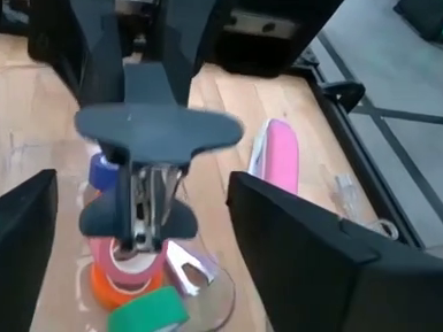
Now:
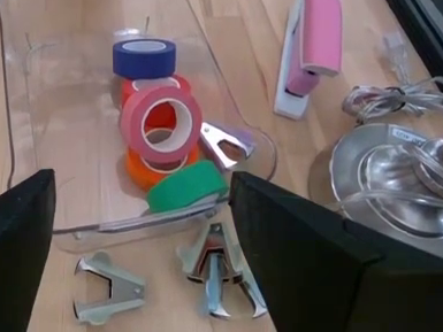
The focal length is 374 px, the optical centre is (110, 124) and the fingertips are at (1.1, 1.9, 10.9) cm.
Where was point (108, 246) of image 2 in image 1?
out of view
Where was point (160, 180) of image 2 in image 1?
[123, 303]
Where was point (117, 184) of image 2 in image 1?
[79, 298]
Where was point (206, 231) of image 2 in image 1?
out of view
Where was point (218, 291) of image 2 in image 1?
out of view
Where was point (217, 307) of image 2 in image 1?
out of view
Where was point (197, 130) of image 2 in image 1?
[163, 255]
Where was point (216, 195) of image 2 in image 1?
[176, 325]
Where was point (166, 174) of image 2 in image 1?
[129, 295]
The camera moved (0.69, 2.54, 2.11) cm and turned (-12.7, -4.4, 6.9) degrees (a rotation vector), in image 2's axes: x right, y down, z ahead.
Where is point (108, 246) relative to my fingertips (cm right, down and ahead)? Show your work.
In image 1: out of view, so can't triangulate
Estimated depth ~ 30.4 cm
Right of the camera = (x - centre x) * depth / focal length = (108 - 110) * 30.4 / 374 = -0.2 cm
Down from the camera = (y - centre y) * depth / focal length = (246 - 124) * 30.4 / 374 = 9.9 cm
From the fingertips = (right, down, depth) - fingertips = (-0.2, 9.9, 30.4) - (1.1, 1.9, 10.9) = (-1.3, 8.0, 19.5) cm
Between the fingers? no
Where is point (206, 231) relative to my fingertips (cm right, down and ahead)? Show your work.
In image 1: out of view, so can't triangulate
Estimated depth ~ 30.5 cm
Right of the camera = (x - centre x) * depth / focal length = (206 - 110) * 30.5 / 374 = 7.8 cm
Down from the camera = (y - centre y) * depth / focal length = (231 - 124) * 30.5 / 374 = 8.7 cm
From the fingertips = (right, down, depth) - fingertips = (7.8, 8.7, 30.5) - (1.1, 1.9, 10.9) = (6.7, 6.8, 19.6) cm
Between the fingers? no
